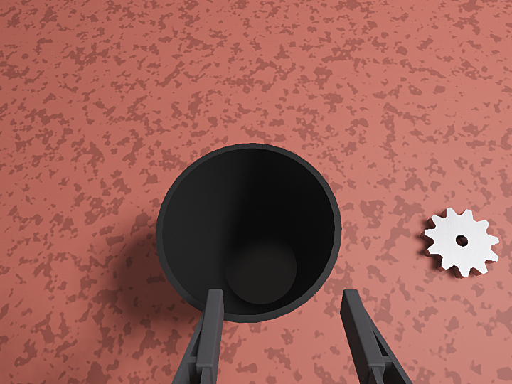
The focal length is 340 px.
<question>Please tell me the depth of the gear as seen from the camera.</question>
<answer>24.2 cm</answer>
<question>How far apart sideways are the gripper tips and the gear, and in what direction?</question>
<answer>14.1 cm to the right</answer>
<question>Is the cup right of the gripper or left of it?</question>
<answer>left</answer>
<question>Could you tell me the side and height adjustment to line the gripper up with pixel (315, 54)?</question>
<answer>4.7 cm to the right, 6.6 cm up</answer>
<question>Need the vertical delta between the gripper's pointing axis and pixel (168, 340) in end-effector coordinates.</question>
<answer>10.4 cm down</answer>
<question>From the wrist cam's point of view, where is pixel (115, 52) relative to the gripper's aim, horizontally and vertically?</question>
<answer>15.2 cm to the left, 6.6 cm up</answer>
